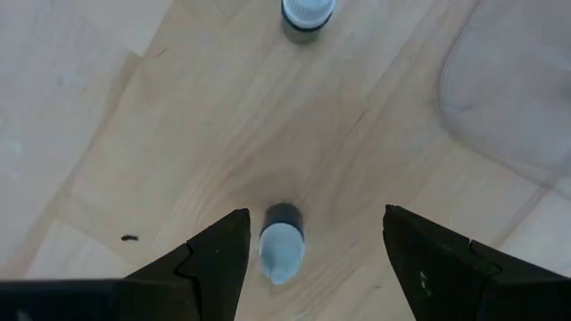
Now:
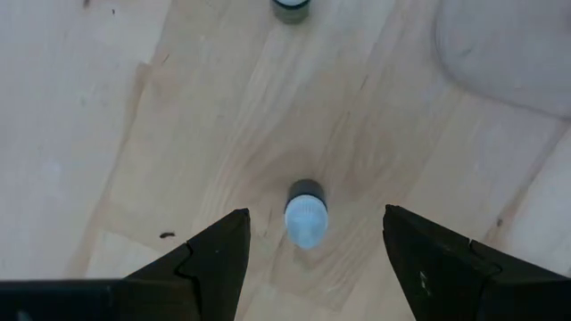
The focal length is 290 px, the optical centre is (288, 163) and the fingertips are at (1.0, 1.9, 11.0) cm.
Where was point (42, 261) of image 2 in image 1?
out of view
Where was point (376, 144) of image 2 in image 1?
[363, 180]
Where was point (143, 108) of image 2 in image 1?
[126, 101]
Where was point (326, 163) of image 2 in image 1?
[309, 191]
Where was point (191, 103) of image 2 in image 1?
[179, 105]
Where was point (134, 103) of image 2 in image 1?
[117, 94]
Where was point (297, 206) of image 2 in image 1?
[273, 233]
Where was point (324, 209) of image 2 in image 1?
[300, 239]
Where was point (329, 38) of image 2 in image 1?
[333, 66]
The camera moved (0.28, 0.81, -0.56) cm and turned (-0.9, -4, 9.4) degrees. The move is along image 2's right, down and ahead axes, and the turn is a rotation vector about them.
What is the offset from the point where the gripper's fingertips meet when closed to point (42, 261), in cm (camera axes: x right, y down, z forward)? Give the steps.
In image 1: out of view, so can't triangulate
Depth ≈ 15.9 cm
Right of the camera ≈ -13.7 cm
Down from the camera ≈ 5.5 cm
From the fingertips = (right, down, depth) - fingertips = (-13.7, 5.5, 15.9) - (1.0, 1.9, 11.0) = (-14.7, 3.6, 4.9) cm
Would closing now pinch that exact spot? no
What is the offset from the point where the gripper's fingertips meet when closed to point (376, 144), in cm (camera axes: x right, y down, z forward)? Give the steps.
In image 1: (363, 180)
Lens distortion: small
Corrected for the turn = (363, 180) rotated by (0.9, 4, -9.4) degrees = (386, 161)
Parallax in y = 161 - 144 = 17 px
Pixels from centre = 161 - 163 = -2 px
Depth = (focal length * move down - pixels from centre * move ahead) / parallax = (290 * 0.81 - (-2) * (-0.56)) / 17 = (234.9 - 1.12) / 17 = 233.78 / 17 = 13.8 cm
Right of the camera = (x - centre x) * depth / focal length = (376 - 288) * 13.8 / 290 = 4.2 cm
Down from the camera = (y - centre y) * depth / focal length = (144 - 163) * 13.8 / 290 = -0.9 cm
From the fingertips = (right, down, depth) - fingertips = (4.2, -0.9, 13.8) - (1.0, 1.9, 11.0) = (3.2, -2.8, 2.8) cm
Would closing now pinch that exact spot? no
